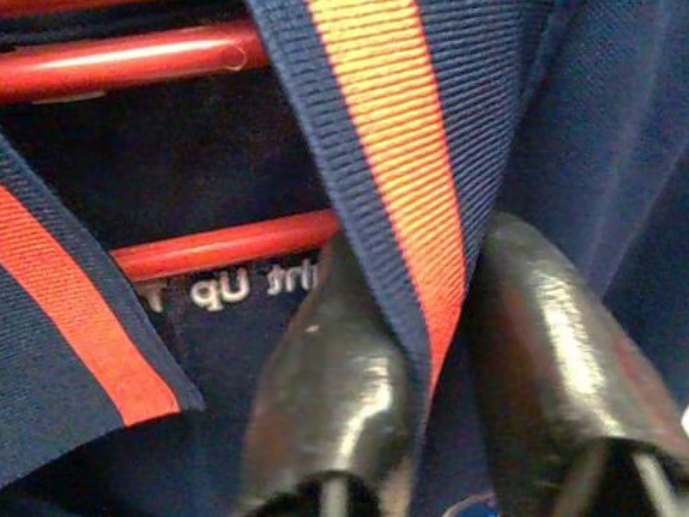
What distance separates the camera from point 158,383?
0.375 ft

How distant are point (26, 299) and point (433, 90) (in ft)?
0.25

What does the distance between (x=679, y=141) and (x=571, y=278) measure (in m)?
0.06

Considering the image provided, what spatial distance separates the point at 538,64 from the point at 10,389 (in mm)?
109

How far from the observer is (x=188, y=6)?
8.6 cm

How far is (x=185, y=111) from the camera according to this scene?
9.9 cm

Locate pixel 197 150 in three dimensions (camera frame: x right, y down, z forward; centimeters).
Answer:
(-2.7, -2.0, 10.5)

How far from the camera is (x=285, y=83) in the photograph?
0.201 ft

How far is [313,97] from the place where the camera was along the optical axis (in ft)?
0.20

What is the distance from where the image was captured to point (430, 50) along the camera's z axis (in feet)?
0.22

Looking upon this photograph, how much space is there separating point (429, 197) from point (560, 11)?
0.04 m

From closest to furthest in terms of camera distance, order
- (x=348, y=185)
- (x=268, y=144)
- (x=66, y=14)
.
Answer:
(x=348, y=185)
(x=66, y=14)
(x=268, y=144)

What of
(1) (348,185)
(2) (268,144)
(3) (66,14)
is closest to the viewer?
(1) (348,185)

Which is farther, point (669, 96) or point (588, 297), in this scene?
point (669, 96)

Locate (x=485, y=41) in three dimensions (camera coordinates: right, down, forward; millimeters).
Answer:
(19, -29, 75)

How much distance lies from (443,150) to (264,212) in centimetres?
5.3

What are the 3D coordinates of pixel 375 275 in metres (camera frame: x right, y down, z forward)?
(0.003, 0.002, 0.062)

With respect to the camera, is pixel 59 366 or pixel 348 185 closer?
pixel 348 185

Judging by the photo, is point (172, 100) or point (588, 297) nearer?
point (588, 297)

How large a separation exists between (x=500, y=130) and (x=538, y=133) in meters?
0.02

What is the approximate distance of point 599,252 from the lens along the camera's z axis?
0.368 ft

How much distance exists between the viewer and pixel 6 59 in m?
0.08

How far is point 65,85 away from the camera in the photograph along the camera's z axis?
84mm
